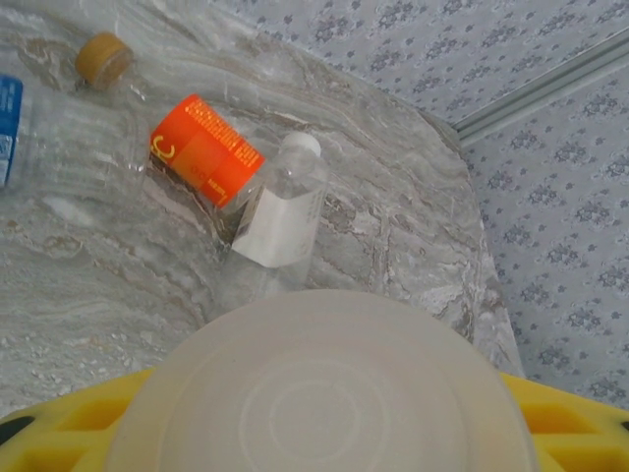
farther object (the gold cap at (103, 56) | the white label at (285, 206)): the white label
